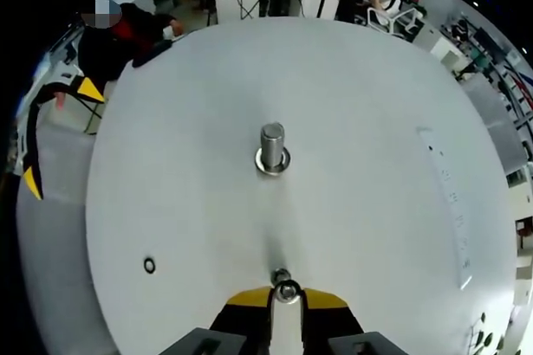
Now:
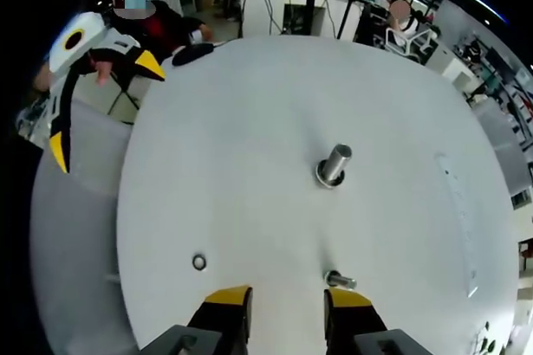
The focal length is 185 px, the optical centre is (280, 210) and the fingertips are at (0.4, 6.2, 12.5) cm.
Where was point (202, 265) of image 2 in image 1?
[152, 268]
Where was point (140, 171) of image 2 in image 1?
[102, 180]
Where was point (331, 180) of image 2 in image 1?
[274, 166]
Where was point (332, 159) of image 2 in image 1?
[264, 143]
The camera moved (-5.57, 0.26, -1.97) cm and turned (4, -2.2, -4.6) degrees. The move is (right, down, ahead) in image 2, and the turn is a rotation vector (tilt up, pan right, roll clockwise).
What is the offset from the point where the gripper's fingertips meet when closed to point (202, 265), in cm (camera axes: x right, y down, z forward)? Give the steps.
In image 1: (152, 268)
Lens distortion: too large to triangulate
Estimated depth: about 19.0 cm
Right of the camera: about -8.8 cm
Down from the camera: about 6.2 cm
From the fingertips = (right, down, depth) - fingertips = (-8.8, 6.2, 19.0) - (0.4, 6.2, 12.5) = (-9.2, 0.0, 6.5) cm
Between the fingers? no
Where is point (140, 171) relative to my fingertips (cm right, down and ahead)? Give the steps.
In image 1: (102, 180)
Lens distortion: too large to triangulate
Estimated depth: about 21.7 cm
Right of the camera: about -21.2 cm
Down from the camera: about -6.1 cm
From the fingertips = (right, down, depth) - fingertips = (-21.2, -6.1, 21.7) - (0.4, 6.2, 12.5) = (-21.6, -12.3, 9.2) cm
Between the fingers? no
